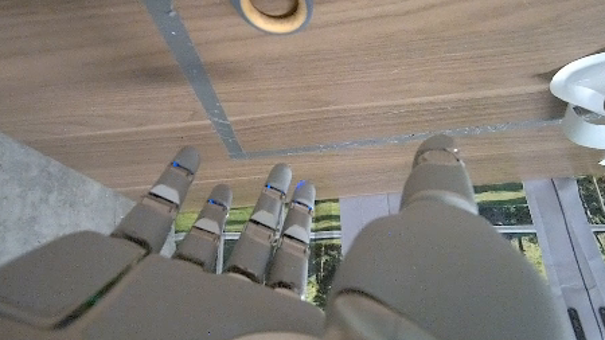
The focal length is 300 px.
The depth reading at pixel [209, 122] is 31.8 cm.
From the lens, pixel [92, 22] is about 19.4 cm away.
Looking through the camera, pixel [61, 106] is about 26.3 cm away.
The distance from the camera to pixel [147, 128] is 31.3 cm.
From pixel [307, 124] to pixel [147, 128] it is 17.3 cm.
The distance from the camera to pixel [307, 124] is 34.5 cm.
